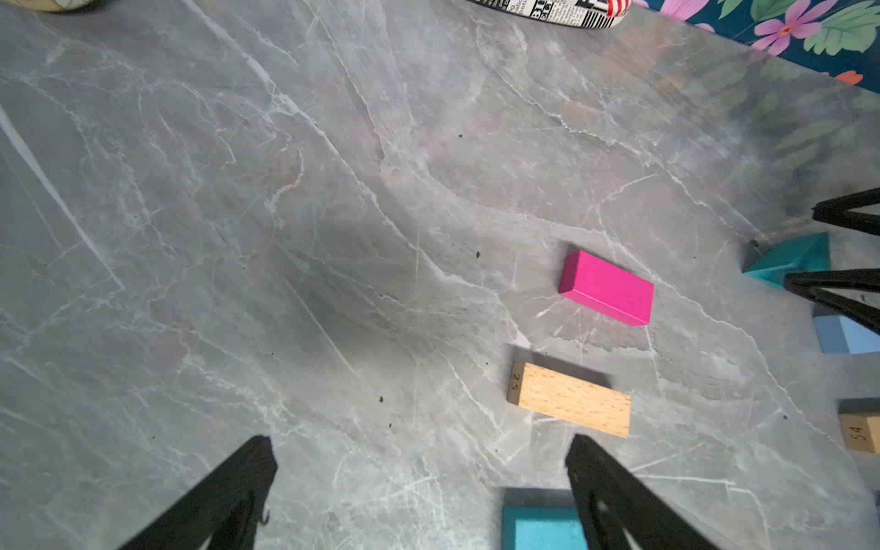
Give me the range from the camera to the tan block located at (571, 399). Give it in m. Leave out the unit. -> 0.186
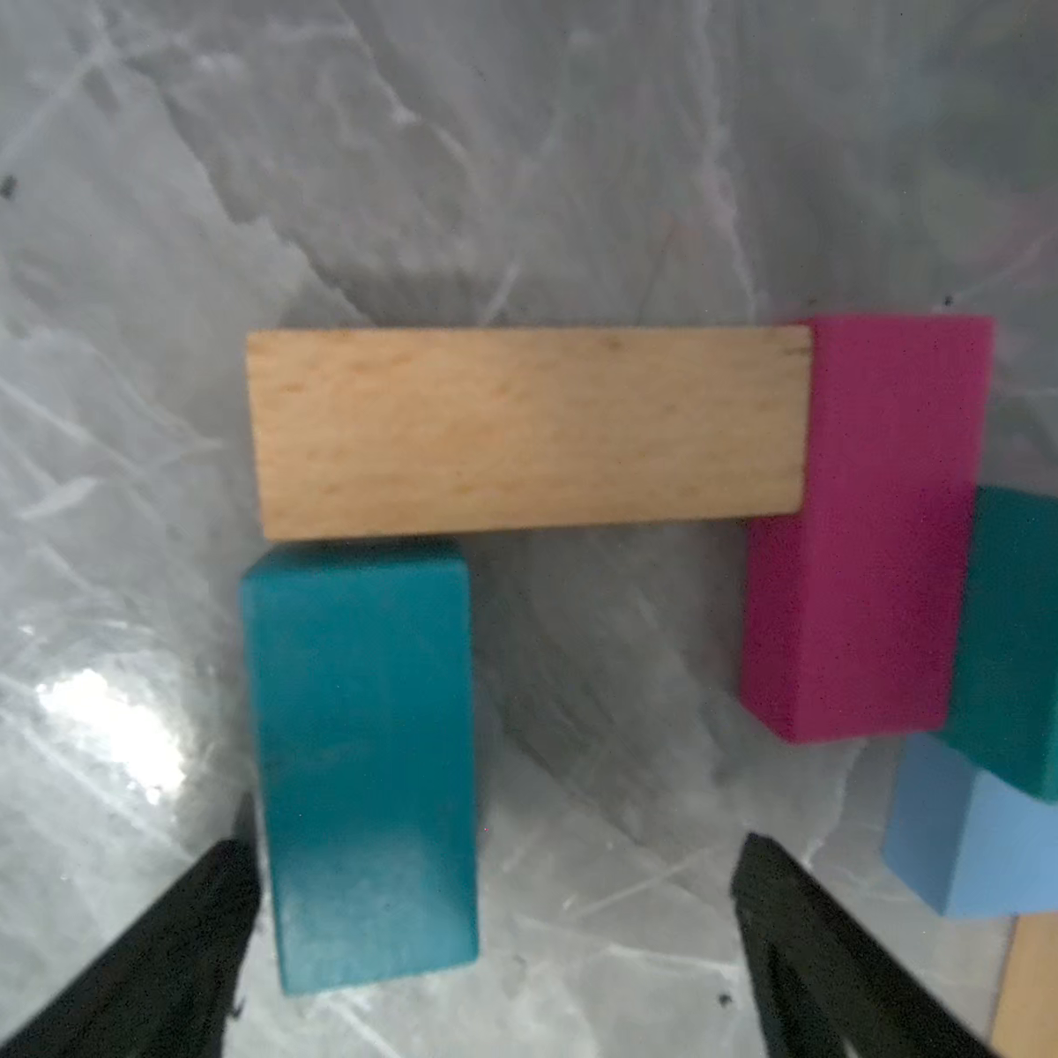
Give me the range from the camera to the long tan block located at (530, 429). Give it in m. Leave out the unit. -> 0.074
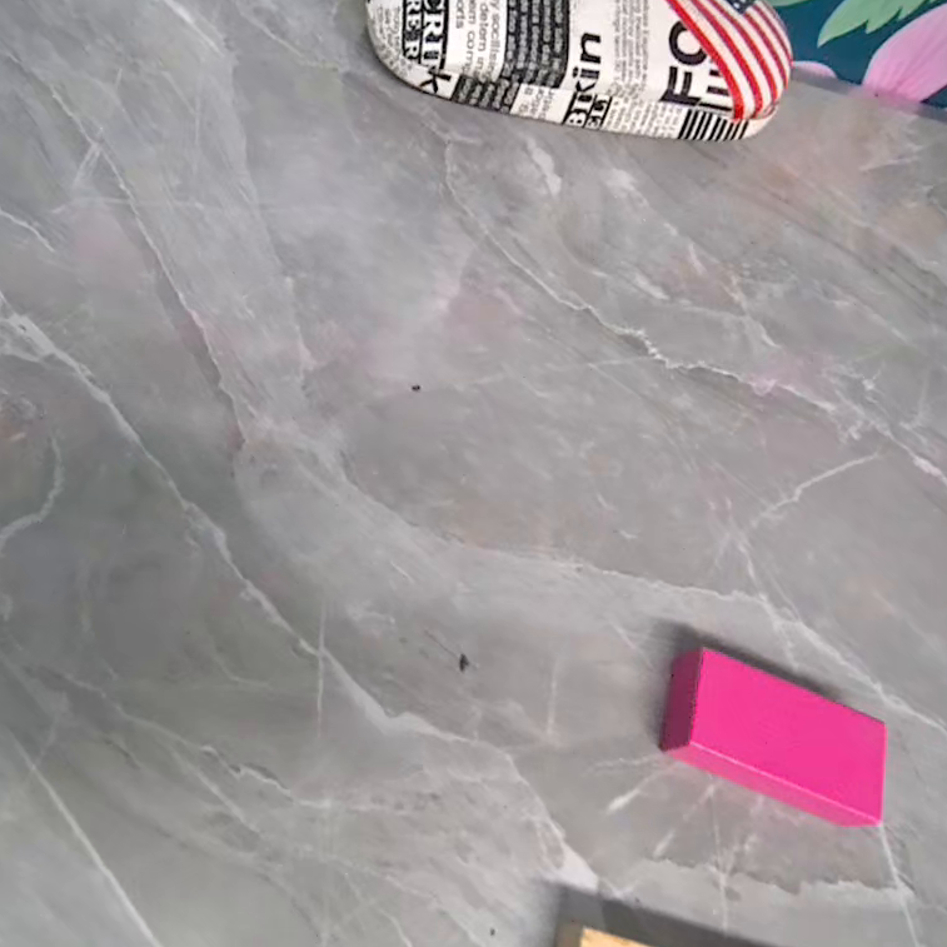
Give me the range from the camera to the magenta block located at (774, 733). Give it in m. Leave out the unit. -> 0.235
